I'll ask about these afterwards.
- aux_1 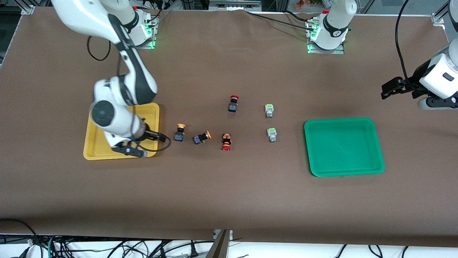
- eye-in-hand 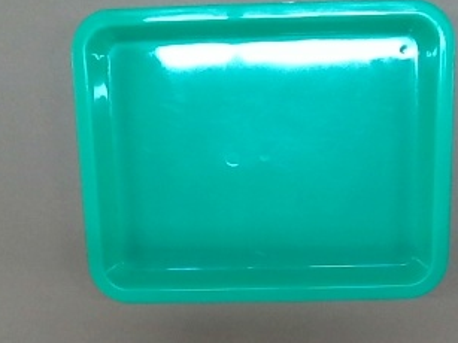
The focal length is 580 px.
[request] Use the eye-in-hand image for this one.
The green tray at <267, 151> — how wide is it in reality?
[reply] I'd estimate 13 inches.
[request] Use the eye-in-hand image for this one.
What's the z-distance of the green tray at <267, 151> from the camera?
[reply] 21 inches or so.
